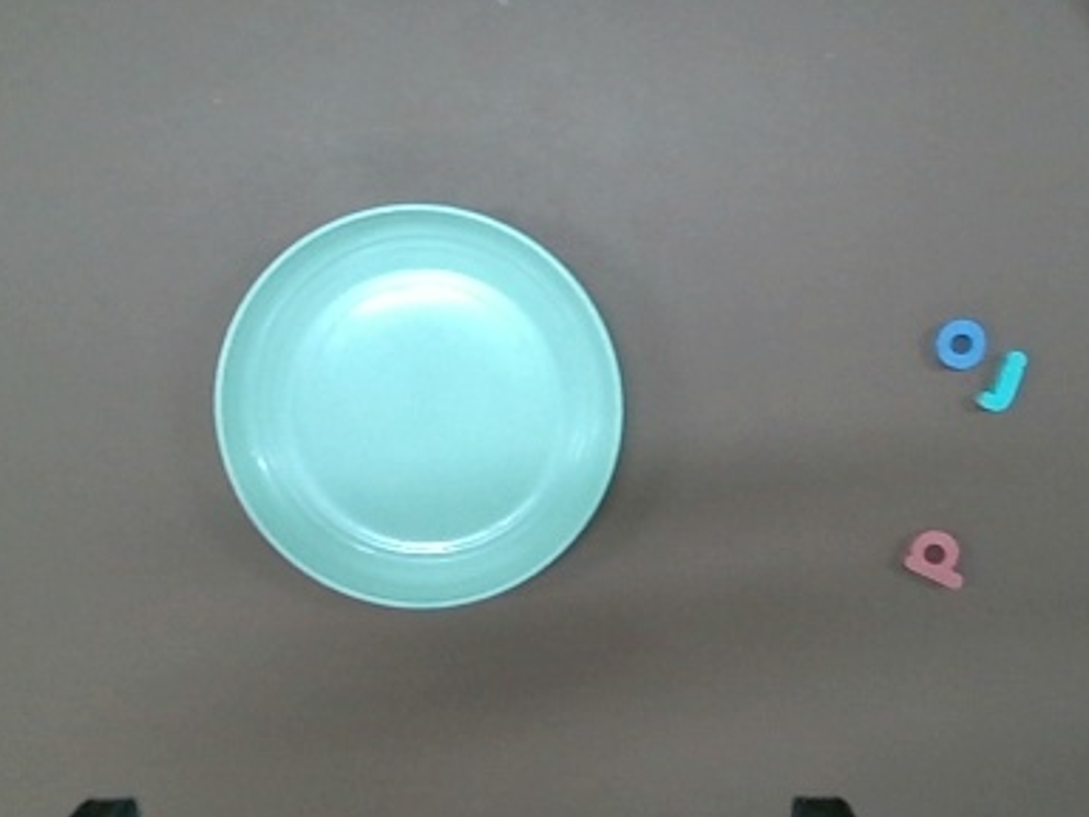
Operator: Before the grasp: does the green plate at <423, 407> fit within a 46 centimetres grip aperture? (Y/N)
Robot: Y
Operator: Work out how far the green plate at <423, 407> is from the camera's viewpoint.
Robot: From where the picture was taken, the green plate at <423, 407> is about 55.3 centimetres away.
